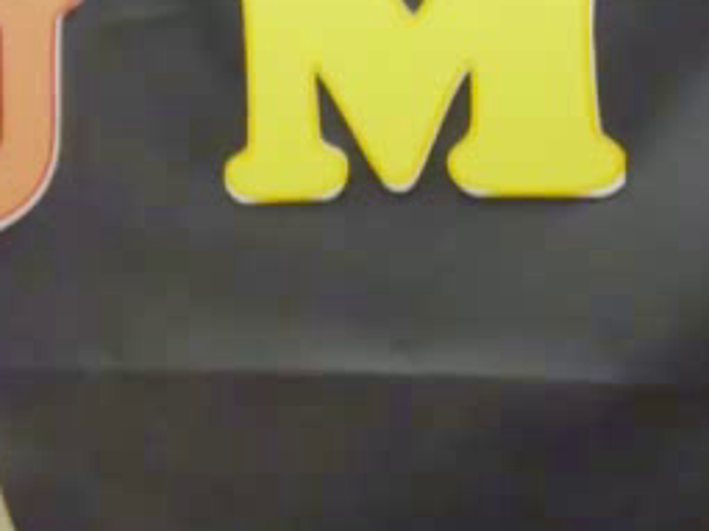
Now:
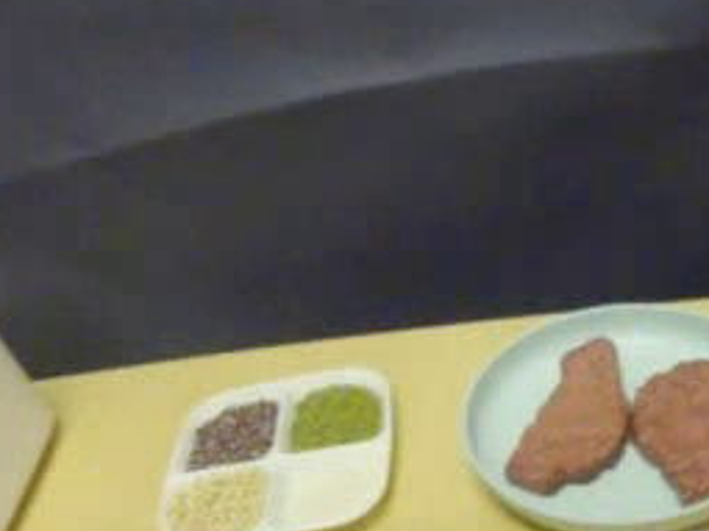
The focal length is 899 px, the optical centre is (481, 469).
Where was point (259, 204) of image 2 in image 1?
[256, 450]
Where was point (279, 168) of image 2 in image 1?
[280, 423]
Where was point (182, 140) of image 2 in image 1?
[205, 378]
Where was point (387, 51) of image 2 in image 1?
[393, 342]
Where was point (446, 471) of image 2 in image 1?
out of view
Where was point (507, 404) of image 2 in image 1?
out of view
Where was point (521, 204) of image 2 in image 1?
[477, 497]
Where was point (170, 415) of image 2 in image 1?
out of view
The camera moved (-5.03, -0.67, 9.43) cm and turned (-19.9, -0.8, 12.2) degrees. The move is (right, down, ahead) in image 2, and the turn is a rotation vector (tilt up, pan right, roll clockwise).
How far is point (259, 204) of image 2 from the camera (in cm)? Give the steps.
Same point in image 1: (256, 450)
Lens distortion: too large to triangulate
Depth by eye ≈ 72.7 cm
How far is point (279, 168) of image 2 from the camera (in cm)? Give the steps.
Same point in image 1: (280, 423)
Lens distortion: too large to triangulate
Depth by eye ≈ 69.9 cm
